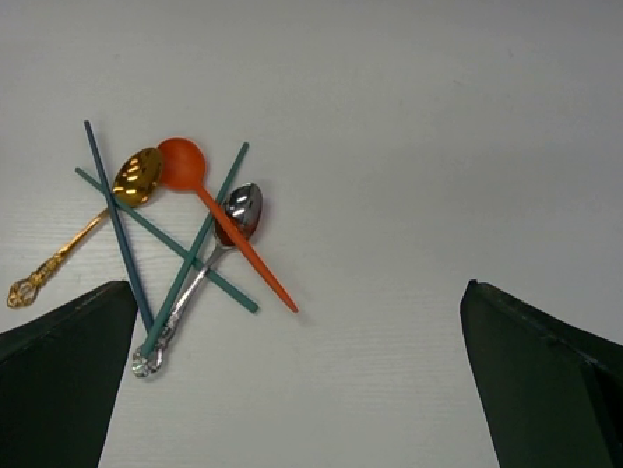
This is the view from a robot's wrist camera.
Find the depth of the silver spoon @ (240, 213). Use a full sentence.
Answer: The camera sees the silver spoon @ (240, 213) at a depth of 0.412 metres.
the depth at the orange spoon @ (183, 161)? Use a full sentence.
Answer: The picture puts the orange spoon @ (183, 161) at a depth of 0.434 metres.
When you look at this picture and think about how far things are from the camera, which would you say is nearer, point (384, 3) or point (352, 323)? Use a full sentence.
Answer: Looking at point (384, 3) and point (352, 323), what sits nearer the lens is point (352, 323).
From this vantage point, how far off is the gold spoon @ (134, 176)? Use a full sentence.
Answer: Looking through the camera, the gold spoon @ (134, 176) is about 0.421 metres away.
